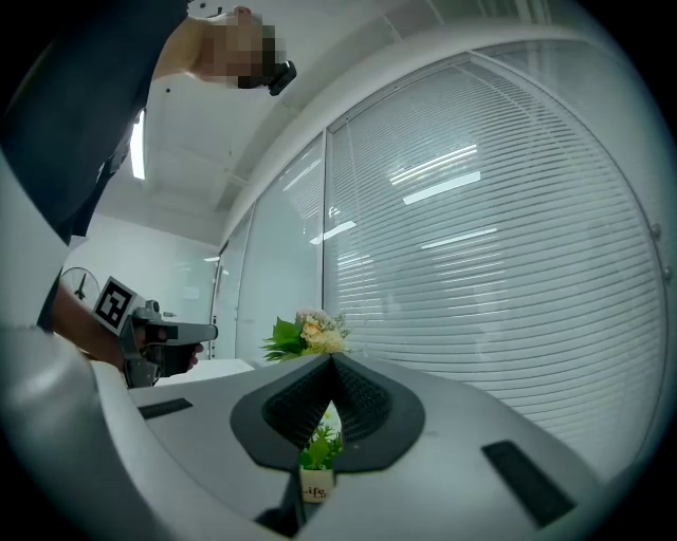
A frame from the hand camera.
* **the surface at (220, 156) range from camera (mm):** 1787
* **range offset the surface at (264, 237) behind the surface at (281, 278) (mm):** 292
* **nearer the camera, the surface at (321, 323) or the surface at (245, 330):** surface at (321, 323)
